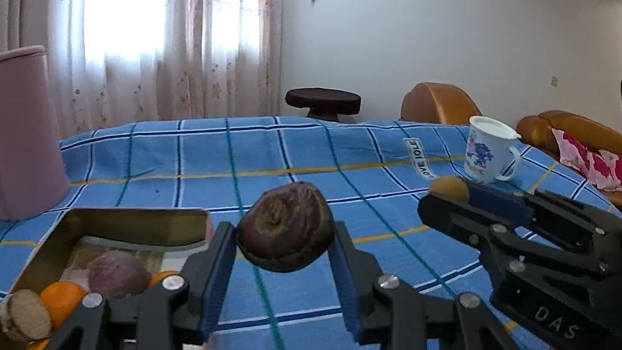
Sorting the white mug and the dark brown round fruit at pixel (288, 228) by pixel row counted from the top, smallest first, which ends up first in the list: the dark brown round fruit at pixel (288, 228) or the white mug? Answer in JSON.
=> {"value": "the white mug"}
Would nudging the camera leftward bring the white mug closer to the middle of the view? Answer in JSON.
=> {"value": "no"}
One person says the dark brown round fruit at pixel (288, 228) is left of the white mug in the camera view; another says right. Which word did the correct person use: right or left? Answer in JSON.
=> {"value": "left"}
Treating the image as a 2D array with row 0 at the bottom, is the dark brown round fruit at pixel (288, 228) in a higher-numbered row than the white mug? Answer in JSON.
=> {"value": "no"}
